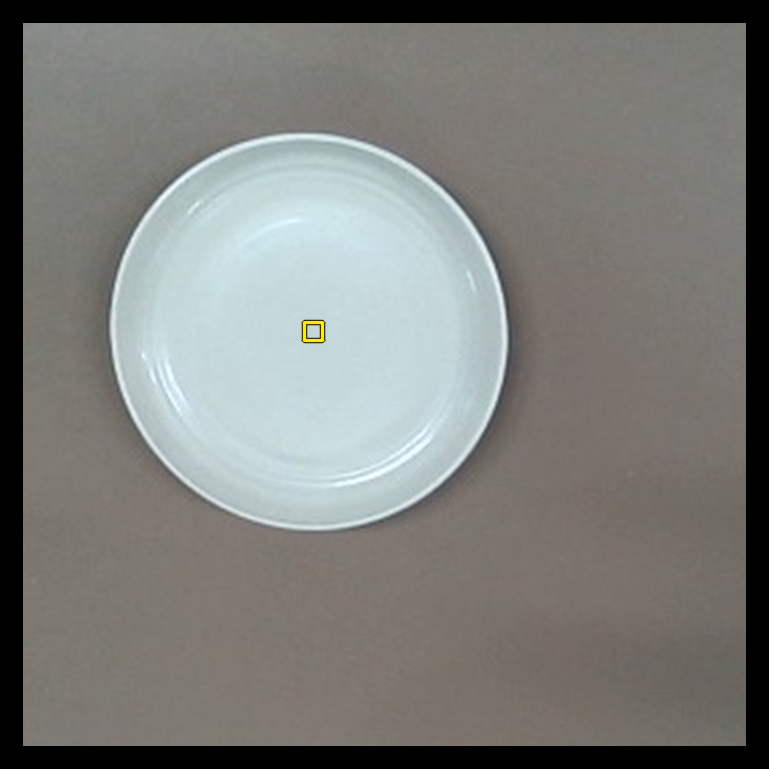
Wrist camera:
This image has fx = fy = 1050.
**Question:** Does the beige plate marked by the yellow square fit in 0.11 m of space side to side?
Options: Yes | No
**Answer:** No

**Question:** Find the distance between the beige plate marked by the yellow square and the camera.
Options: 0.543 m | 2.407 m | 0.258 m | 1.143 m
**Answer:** 0.543 m

